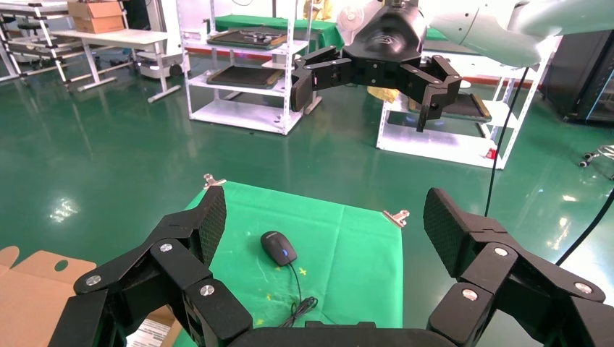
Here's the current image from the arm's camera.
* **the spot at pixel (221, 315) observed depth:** 3 inches
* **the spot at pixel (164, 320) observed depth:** 23 inches
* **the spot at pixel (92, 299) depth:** 3 inches
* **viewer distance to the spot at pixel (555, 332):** 4 inches
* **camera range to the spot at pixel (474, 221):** 5 inches
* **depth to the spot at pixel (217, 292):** 3 inches
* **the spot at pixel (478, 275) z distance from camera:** 4 inches
